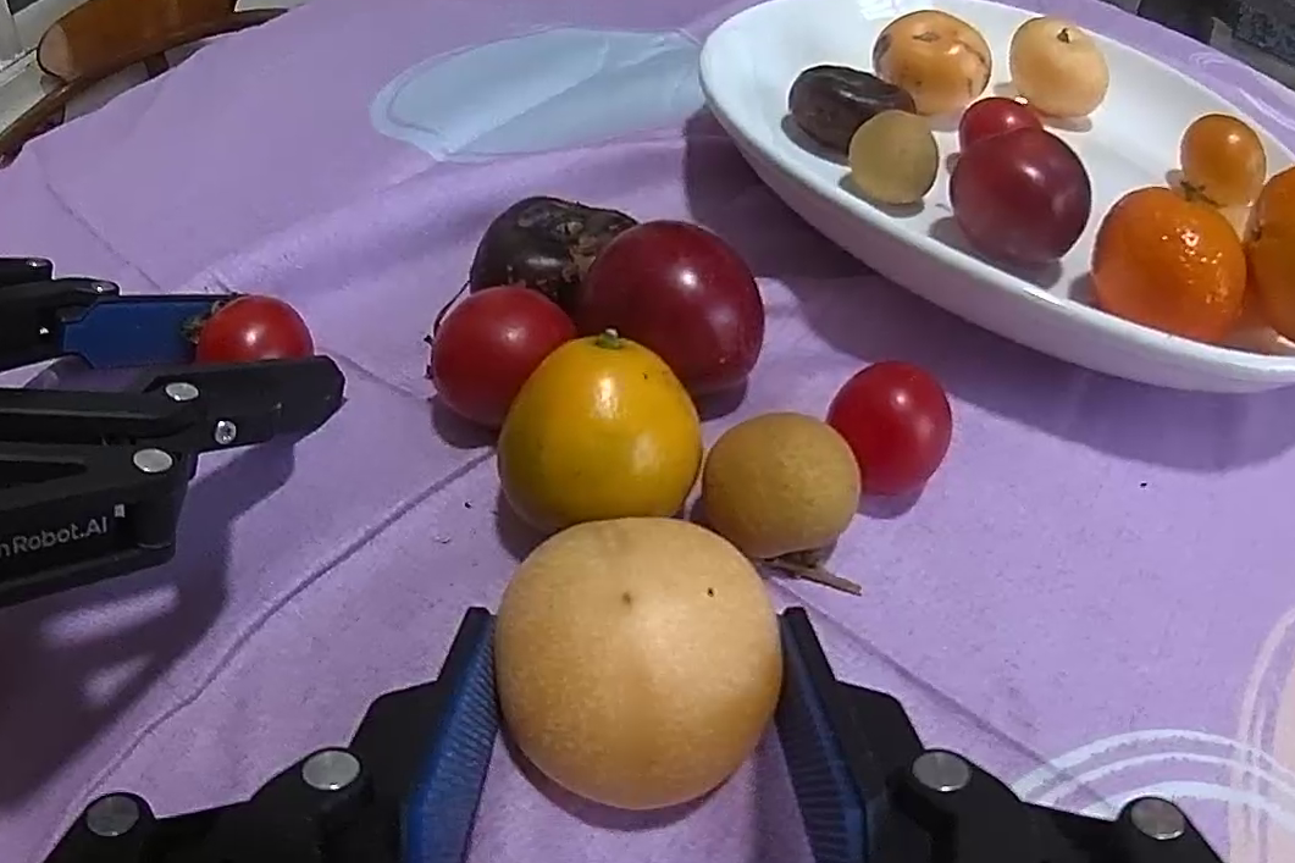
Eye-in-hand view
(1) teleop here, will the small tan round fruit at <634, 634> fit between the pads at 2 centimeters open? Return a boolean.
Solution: False
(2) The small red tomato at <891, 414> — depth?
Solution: The small red tomato at <891, 414> sits about 13.9 centimeters away.
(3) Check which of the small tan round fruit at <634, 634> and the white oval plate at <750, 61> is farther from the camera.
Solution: The white oval plate, it's more distant.
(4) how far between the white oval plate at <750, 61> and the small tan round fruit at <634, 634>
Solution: Estimated: 22.7 centimeters.
